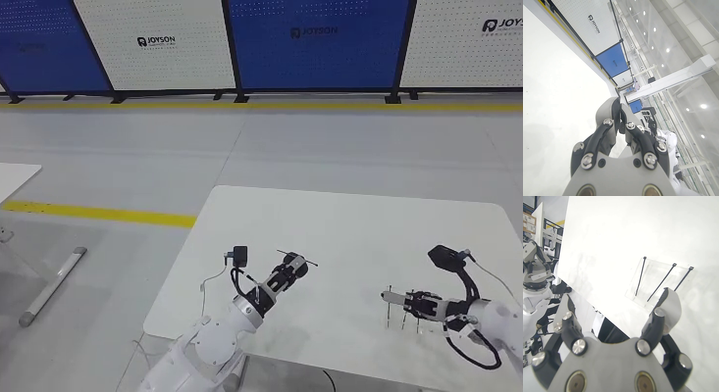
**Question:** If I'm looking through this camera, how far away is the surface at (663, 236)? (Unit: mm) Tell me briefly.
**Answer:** Close to 187 mm.

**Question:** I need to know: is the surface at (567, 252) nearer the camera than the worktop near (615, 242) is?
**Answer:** no

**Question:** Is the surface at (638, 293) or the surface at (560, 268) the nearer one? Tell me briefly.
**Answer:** The surface at (638, 293) is nearer.

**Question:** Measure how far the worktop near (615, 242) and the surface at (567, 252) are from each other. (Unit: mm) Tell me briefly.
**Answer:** About 355 mm, straight-line.

